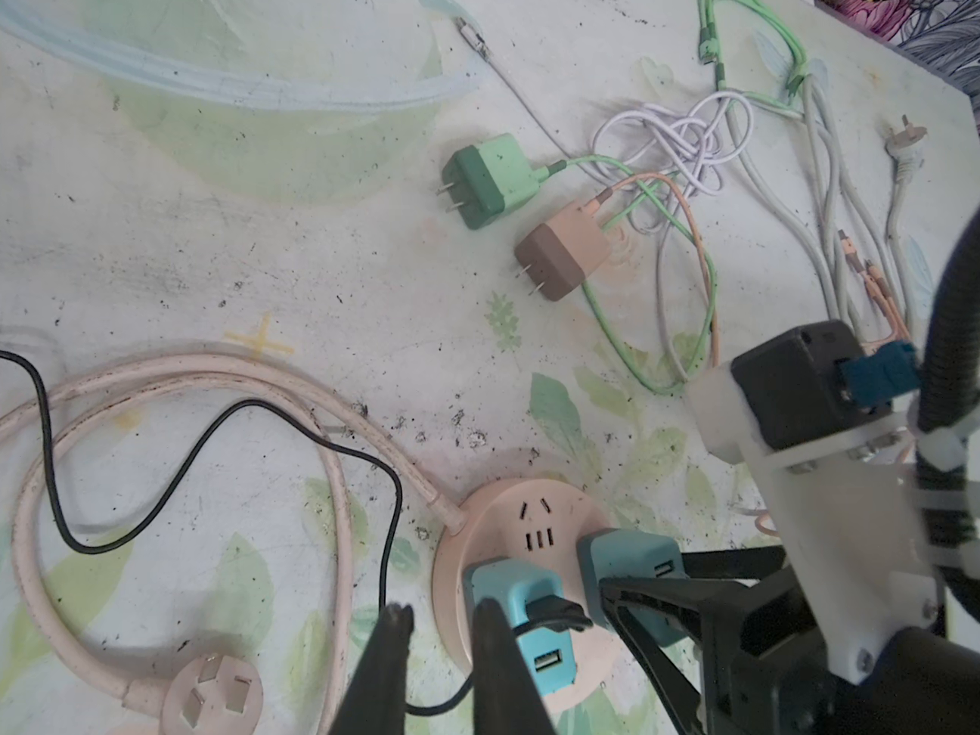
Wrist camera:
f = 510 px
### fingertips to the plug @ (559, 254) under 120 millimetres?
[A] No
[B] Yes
[A]

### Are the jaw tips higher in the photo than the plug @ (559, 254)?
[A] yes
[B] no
[B]

